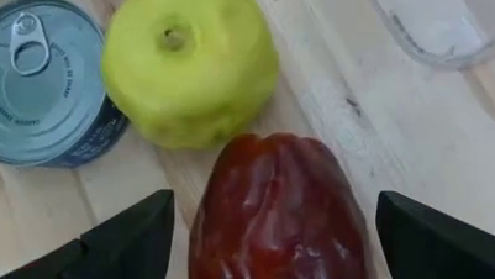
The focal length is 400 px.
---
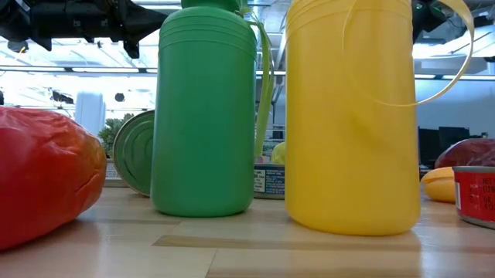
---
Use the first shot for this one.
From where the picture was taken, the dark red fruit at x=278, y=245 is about 12.4 cm away.
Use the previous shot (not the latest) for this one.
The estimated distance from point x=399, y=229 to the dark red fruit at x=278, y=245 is 4.1 cm.
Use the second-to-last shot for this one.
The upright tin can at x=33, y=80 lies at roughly 19.8 cm from the camera.
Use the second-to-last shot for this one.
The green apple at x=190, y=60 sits 15.0 cm from the camera.
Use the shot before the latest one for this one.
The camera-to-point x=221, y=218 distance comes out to 13.5 cm.
